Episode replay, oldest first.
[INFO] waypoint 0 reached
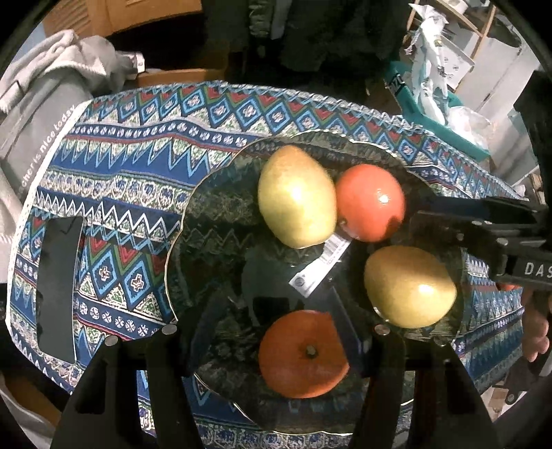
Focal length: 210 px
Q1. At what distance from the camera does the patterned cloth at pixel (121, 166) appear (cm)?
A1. Roughly 17.9 centimetres.

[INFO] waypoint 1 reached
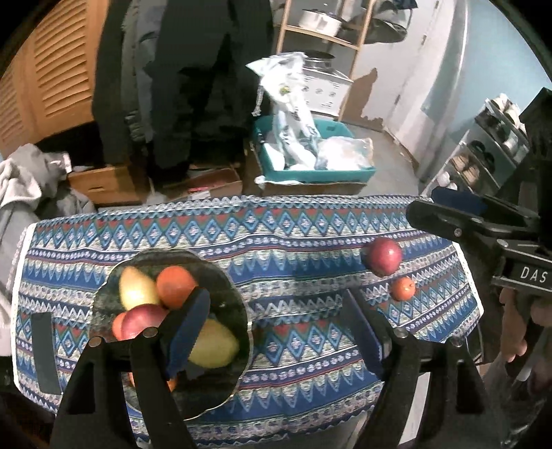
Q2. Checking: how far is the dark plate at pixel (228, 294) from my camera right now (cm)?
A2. 27.0 centimetres from the camera.

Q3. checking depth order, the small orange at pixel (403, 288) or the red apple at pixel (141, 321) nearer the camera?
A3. The red apple is nearer.

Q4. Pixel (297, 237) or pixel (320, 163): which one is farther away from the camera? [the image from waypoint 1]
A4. Farther: pixel (320, 163)

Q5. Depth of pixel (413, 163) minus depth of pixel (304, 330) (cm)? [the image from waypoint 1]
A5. 115.7 centimetres behind.

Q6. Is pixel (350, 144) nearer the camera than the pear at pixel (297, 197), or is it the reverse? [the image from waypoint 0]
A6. The pear at pixel (297, 197) is nearer.

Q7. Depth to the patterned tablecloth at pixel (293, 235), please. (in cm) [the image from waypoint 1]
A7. The depth is 37.7 centimetres.

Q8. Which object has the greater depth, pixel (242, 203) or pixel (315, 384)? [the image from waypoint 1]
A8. Pixel (242, 203) sits farther back.

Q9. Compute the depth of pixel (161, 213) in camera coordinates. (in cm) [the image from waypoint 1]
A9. I'd estimate 34.7 centimetres.

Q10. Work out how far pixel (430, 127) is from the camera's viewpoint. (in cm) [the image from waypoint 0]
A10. About 33.2 centimetres.

